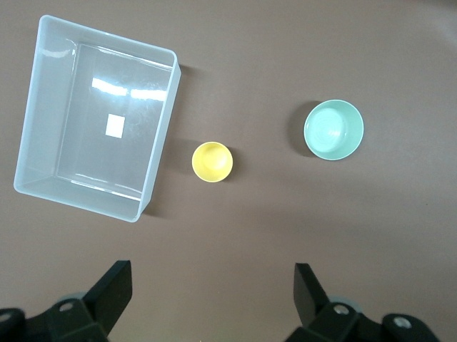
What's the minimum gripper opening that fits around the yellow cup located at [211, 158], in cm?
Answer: It measures about 8.1 cm.
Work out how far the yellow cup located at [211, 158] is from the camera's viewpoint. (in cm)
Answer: About 59.9 cm from the camera.
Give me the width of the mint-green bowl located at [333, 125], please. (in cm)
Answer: Maybe 11.7 cm.
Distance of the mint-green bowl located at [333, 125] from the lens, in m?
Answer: Roughly 0.589 m.
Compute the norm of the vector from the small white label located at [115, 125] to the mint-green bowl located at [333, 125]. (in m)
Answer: Around 0.468 m.
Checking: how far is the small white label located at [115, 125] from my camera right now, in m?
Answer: Close to 0.592 m.
